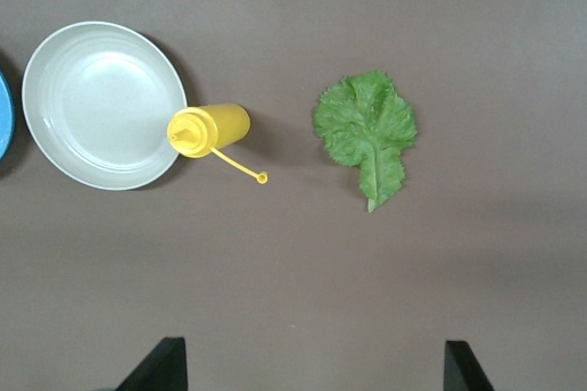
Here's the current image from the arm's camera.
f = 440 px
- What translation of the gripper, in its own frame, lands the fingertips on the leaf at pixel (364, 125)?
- 3.3 cm right, 9.4 cm up and 37.4 cm forward
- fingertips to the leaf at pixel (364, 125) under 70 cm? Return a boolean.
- true
